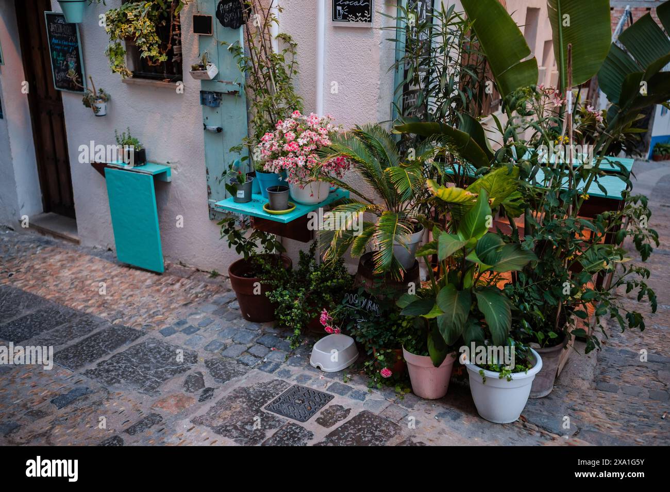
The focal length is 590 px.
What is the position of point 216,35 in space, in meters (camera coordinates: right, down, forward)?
(-1.11, -1.96, 5.47)

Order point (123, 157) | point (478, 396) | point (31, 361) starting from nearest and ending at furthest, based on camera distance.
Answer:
point (478, 396)
point (31, 361)
point (123, 157)

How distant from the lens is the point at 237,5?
5215 mm

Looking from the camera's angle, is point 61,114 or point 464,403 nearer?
point 464,403

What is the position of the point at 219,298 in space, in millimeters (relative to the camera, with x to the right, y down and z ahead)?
(-1163, 531, 5906)

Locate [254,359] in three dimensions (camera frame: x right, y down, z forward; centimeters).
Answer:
(-66, 93, 482)

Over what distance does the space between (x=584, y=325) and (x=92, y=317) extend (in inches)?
173

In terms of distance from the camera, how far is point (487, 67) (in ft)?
18.6

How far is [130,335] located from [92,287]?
1.29 m

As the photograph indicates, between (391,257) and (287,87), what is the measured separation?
202 centimetres

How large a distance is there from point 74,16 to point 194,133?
1811 millimetres

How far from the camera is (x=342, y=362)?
4.61m

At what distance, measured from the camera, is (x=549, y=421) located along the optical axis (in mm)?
4016

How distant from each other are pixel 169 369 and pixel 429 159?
2.64 metres

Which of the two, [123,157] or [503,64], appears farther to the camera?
[123,157]

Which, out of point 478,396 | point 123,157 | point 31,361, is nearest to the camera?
point 478,396

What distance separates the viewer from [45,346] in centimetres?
507

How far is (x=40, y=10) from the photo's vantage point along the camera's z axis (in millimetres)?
7125

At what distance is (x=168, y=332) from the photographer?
529cm

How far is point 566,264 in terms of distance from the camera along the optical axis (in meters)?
4.32

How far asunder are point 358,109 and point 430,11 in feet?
3.60

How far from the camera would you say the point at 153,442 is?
384cm
